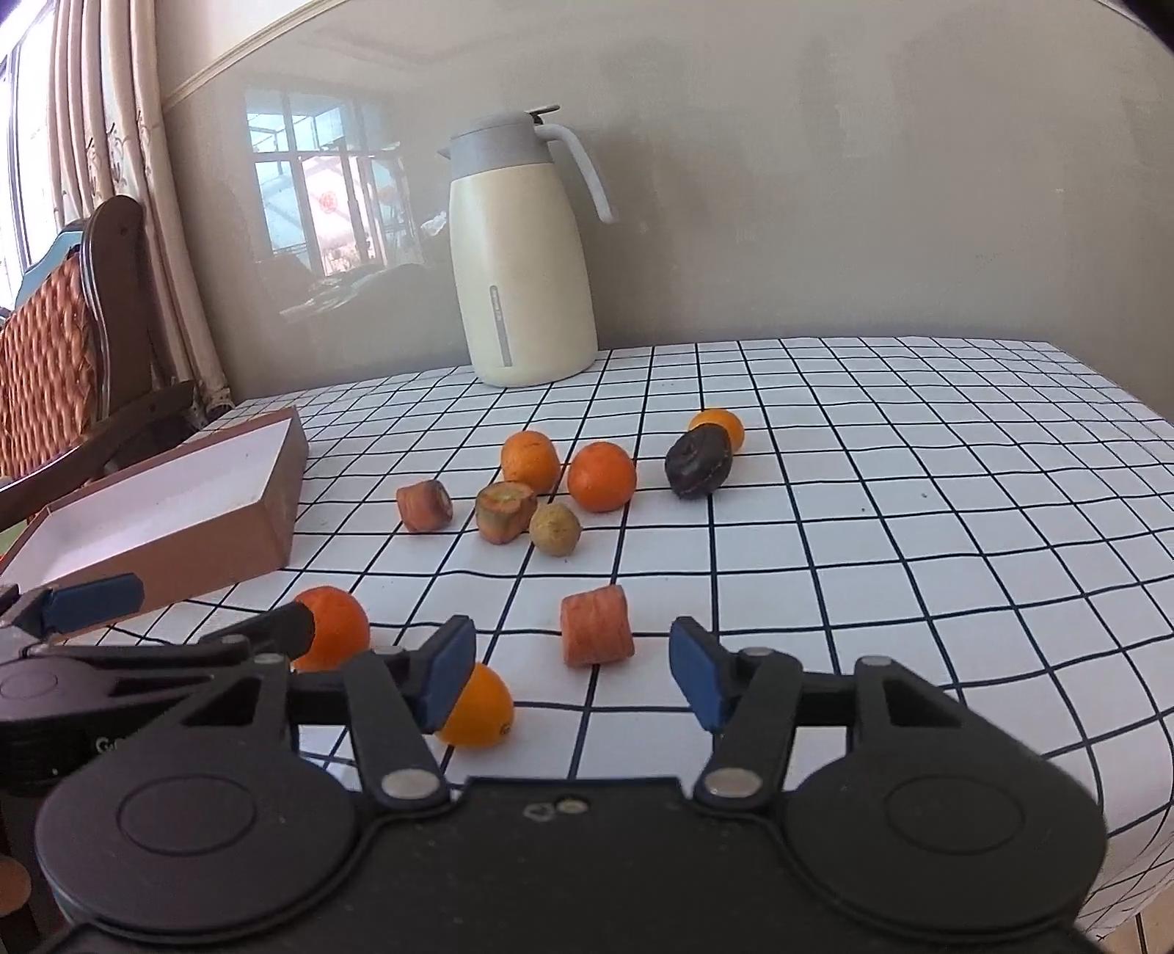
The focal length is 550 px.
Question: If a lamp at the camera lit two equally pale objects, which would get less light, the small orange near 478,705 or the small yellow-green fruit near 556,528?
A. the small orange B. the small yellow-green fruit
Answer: B. the small yellow-green fruit

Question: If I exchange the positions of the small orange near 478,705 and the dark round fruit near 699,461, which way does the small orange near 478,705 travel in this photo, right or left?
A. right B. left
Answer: A. right

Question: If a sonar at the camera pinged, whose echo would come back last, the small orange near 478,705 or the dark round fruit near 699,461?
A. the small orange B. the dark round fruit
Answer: B. the dark round fruit

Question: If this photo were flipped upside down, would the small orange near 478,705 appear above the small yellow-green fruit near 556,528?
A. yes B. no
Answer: A. yes

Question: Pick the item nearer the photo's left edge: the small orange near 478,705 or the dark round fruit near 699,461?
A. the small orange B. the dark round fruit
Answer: A. the small orange

